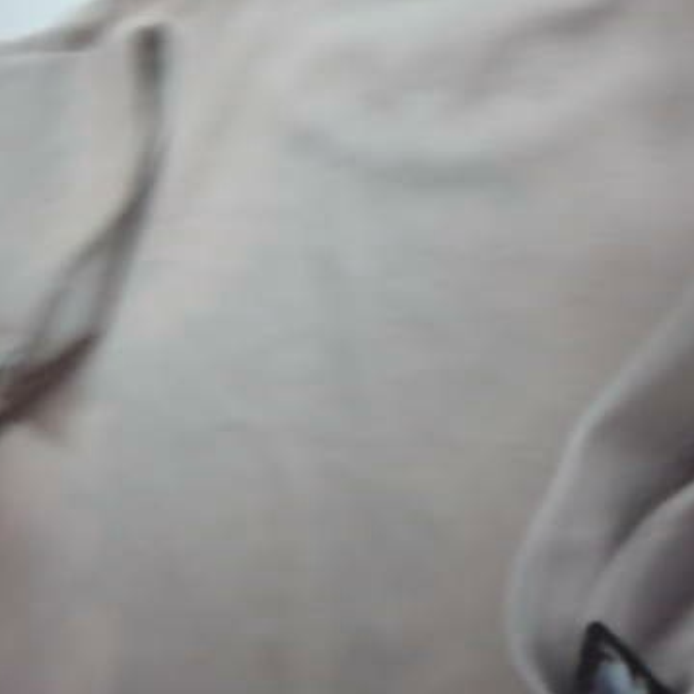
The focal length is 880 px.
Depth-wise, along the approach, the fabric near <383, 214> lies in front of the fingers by 6 inches.
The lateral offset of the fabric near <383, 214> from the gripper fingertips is 1 inch right.
